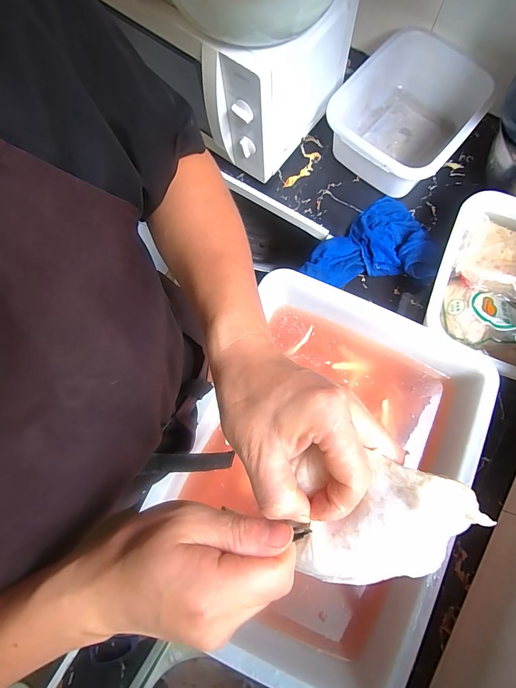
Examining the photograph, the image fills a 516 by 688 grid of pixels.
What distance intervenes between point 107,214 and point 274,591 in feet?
0.770

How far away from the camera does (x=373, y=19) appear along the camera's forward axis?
28.10 inches

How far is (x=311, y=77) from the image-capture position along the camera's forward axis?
0.635 m

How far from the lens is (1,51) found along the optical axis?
0.527 ft

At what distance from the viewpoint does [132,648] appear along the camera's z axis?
536 millimetres

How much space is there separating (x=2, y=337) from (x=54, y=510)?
0.407 ft

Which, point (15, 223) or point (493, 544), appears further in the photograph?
point (493, 544)

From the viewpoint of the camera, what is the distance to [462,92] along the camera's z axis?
65.2 centimetres

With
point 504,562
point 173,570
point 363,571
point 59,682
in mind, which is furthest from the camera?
point 59,682

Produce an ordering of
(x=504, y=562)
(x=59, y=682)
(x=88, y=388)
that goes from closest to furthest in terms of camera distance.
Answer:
1. (x=88, y=388)
2. (x=504, y=562)
3. (x=59, y=682)

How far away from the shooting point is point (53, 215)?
0.623 ft

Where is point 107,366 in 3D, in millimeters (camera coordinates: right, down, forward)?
(-100, 16, 240)

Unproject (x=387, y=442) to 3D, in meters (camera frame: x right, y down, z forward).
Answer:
(0.077, 0.058, 0.194)

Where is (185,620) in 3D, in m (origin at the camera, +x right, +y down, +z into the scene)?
(-0.035, 0.137, 0.170)

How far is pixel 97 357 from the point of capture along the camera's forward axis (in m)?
0.232

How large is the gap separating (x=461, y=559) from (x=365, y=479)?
496 mm

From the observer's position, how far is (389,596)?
442mm

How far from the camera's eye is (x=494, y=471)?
0.544 metres

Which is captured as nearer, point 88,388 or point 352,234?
point 88,388

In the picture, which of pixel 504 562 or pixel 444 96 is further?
pixel 444 96

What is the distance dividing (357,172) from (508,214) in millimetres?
295

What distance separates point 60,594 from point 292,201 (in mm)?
712

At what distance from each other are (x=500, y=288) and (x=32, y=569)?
2.183ft
